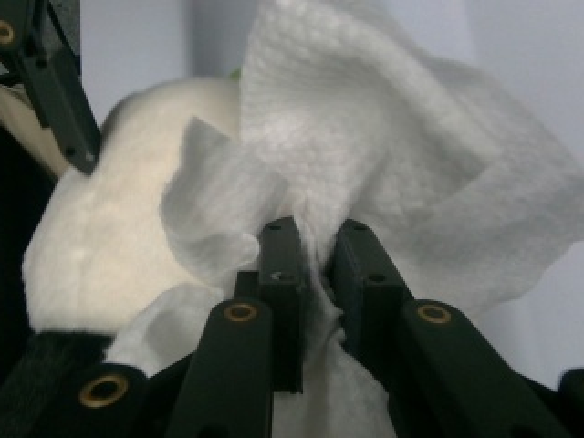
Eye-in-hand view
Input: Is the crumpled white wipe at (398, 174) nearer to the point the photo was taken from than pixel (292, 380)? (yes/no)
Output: no
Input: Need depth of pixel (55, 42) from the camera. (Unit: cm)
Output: approx. 11.5 cm
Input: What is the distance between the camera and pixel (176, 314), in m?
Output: approx. 0.088 m
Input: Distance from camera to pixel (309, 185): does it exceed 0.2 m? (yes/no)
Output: no
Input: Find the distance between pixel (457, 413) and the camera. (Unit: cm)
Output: approx. 5.0 cm
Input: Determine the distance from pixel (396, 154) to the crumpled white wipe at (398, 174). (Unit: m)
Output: approx. 0.006 m
